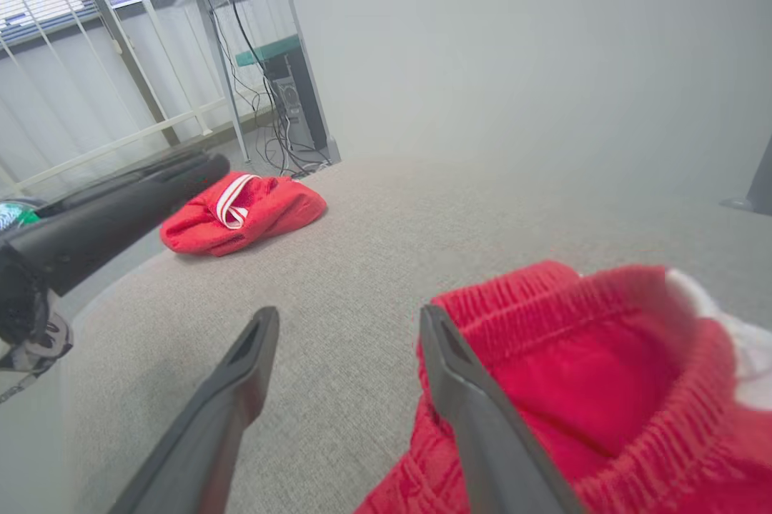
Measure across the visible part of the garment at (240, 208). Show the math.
Physical span ≈ 16.2 cm
Opposite edges: (160, 237), (305, 186)
Span in the image = sqrt((305 - 160)^2 + (237 - 186)^2) = 154 px
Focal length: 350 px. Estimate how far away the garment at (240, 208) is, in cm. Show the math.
Depth = focal length * physical span / span in the image = 350 * 16.2 / 154 = 36.8 cm
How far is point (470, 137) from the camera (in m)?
0.705
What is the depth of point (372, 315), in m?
0.231
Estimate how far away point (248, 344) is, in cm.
9.2
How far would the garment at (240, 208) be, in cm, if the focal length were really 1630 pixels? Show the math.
Depth = focal length * physical span / span in the image = 1630 * 16.2 / 154 = 171.5 cm
